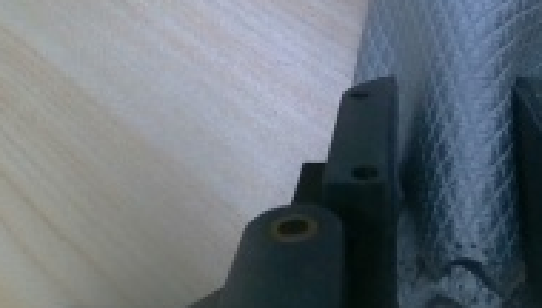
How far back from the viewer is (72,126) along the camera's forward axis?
0.440 ft

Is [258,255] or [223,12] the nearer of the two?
[258,255]

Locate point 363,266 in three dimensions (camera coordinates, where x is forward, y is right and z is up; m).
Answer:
(0.074, 0.011, -0.013)

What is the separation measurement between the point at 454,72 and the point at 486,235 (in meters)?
0.025

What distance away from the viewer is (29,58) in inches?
5.61

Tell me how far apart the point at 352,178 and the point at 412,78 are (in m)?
0.032

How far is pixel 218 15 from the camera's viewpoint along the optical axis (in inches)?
5.42

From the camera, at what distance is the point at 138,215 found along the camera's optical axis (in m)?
0.124

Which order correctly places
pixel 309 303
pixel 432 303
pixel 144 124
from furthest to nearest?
pixel 144 124, pixel 432 303, pixel 309 303

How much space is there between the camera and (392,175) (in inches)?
3.00

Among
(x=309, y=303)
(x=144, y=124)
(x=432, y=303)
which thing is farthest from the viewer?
(x=144, y=124)

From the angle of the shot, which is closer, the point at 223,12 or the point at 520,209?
the point at 520,209

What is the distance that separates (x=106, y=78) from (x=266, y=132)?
0.120 ft

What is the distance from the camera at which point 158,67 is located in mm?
136

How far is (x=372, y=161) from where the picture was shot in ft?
0.248

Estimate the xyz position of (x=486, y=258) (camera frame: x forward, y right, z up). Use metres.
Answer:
(0.084, 0.030, -0.015)

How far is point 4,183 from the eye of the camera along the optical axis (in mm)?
132

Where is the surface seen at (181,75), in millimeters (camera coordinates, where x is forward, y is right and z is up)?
(134, -18, 16)

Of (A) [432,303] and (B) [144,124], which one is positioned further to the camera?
(B) [144,124]

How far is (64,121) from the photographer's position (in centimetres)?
13.5

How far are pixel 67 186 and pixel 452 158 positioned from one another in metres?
0.076

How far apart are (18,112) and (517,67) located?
100mm
